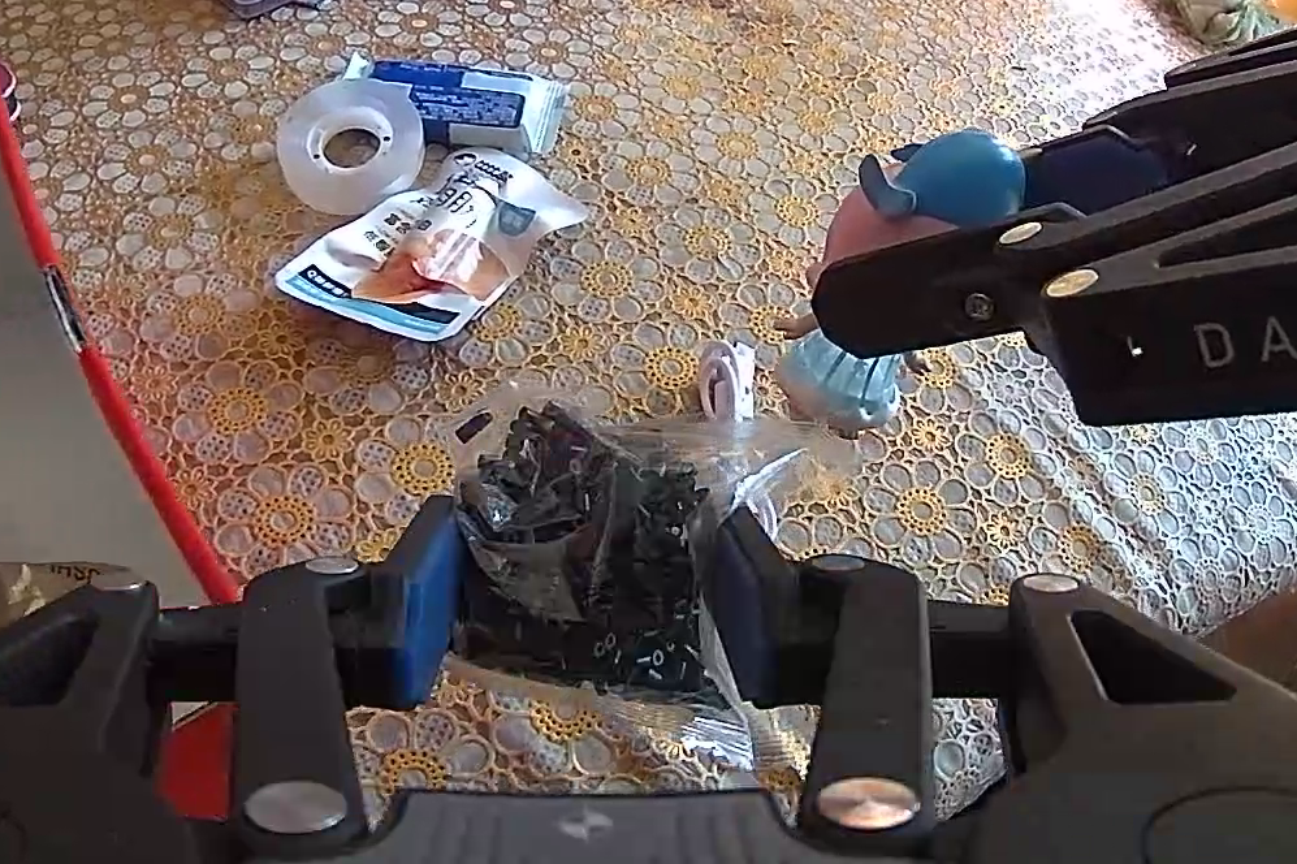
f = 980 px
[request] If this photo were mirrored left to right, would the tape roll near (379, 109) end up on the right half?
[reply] yes
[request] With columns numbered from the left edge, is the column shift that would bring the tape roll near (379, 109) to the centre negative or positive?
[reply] positive
